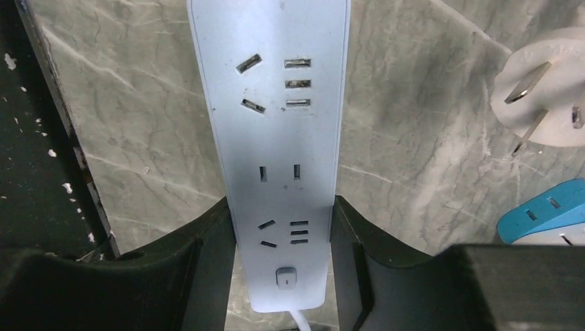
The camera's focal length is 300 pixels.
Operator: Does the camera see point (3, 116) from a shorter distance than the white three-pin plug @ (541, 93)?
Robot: No
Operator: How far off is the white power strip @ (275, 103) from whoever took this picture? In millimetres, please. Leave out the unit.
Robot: 94
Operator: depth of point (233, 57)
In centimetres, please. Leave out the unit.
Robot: 8.4
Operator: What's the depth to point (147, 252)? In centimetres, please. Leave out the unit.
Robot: 7.7
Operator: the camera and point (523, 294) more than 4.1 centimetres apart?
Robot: No
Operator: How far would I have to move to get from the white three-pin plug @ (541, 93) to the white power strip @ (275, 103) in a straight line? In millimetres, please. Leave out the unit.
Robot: 80
